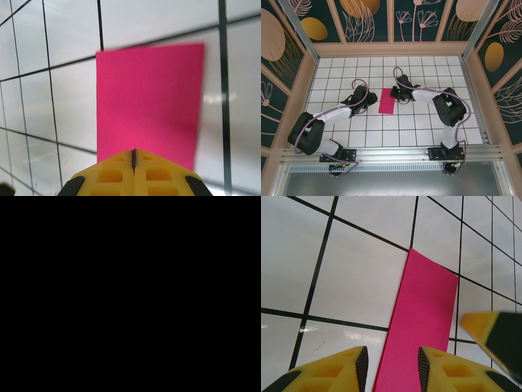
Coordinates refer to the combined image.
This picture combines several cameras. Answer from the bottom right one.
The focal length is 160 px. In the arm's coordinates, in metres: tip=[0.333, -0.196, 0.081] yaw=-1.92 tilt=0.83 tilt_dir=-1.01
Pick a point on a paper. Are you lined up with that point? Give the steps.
Paper: at (424, 318)
Spot straight below the gripper: (350, 340)
Error right in the image ≈ 0.094 m
Error up in the image ≈ 0.022 m
Image right, in the arm's axes = (cos(yaw), sin(yaw)) = (cos(-1.92), sin(-1.92)) = (-0.342, -0.940)
Image up, in the arm's axes = (-sin(yaw), cos(yaw)) = (0.940, -0.342)
Move = error right · image right + error up · image up = 0.094 · (-0.342, -0.940) + 0.022 · (0.940, -0.342) = (-0.011, -0.096) m
Goal = tip + move = (0.333, -0.196) + (-0.011, -0.096) = (0.322, -0.292) m
Distance to move = √((-0.011)² + (-0.096)²) = 0.097 m
Lined up (within 0.02 m)? 0.097 ≥ 0.02, so no
